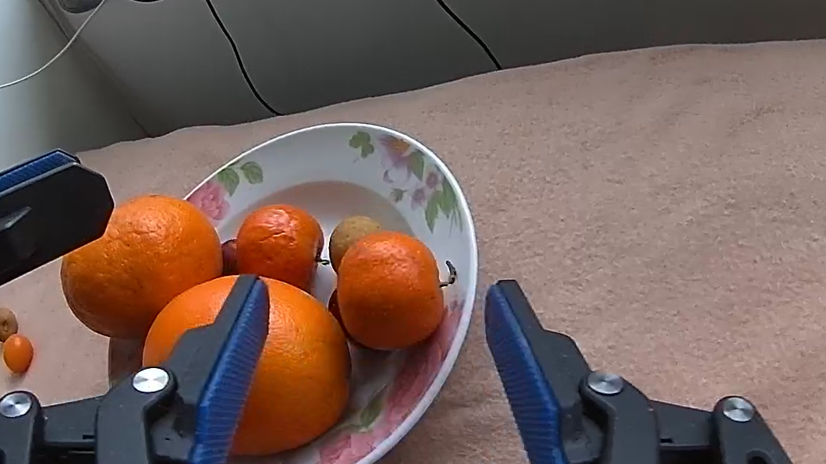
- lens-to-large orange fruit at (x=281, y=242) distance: 181 mm
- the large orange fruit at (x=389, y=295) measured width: 30 mm
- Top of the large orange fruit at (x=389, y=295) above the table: 61 mm
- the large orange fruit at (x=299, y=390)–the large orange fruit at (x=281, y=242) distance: 65 mm
